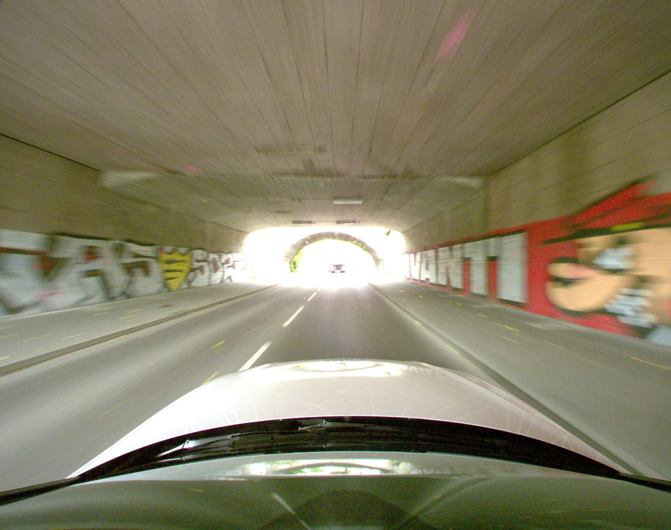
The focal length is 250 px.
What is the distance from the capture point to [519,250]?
7.78 m

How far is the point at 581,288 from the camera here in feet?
19.0

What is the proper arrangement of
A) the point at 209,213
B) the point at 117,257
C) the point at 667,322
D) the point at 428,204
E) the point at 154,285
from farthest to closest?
the point at 209,213 > the point at 428,204 > the point at 154,285 > the point at 117,257 > the point at 667,322

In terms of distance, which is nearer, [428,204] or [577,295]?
[577,295]

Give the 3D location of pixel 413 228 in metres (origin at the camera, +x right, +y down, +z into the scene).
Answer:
(5.73, -2.73, 19.64)

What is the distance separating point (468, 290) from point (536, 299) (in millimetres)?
3796

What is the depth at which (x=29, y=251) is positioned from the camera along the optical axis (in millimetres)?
6804

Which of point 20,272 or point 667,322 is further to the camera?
point 20,272

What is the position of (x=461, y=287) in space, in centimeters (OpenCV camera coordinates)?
(559, 110, 1154)

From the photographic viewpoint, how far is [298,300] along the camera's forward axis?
11.1 metres

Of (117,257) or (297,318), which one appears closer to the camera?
(297,318)

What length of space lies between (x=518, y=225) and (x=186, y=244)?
595 inches

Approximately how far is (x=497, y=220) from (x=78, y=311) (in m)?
13.7

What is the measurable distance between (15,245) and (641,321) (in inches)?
558

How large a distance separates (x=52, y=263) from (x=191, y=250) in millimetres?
6791

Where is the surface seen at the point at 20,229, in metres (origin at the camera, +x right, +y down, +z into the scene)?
(-8.44, -0.87, 6.63)

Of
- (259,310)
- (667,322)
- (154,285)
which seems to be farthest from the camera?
(154,285)

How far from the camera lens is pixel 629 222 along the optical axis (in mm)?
4775

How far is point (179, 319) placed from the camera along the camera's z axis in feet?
23.8

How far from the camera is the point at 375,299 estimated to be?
11.2 m

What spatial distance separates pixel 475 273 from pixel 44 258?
47.3 feet

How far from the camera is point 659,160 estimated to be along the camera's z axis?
14.3 feet

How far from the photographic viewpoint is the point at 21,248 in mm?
6648
